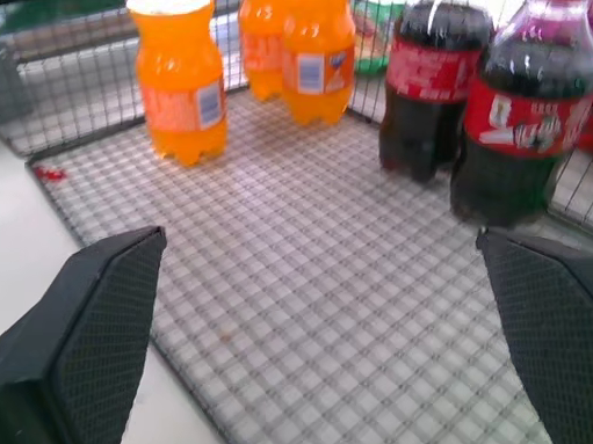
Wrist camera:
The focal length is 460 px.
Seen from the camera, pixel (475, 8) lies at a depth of 272 millimetres.
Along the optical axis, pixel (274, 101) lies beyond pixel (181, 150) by 98 millimetres.
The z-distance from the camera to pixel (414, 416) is 213 millimetres.
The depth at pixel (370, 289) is 271 millimetres.
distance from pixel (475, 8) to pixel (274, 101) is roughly 216 millimetres
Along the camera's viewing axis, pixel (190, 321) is 248 millimetres out.
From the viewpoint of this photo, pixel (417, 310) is 260 millimetres away.
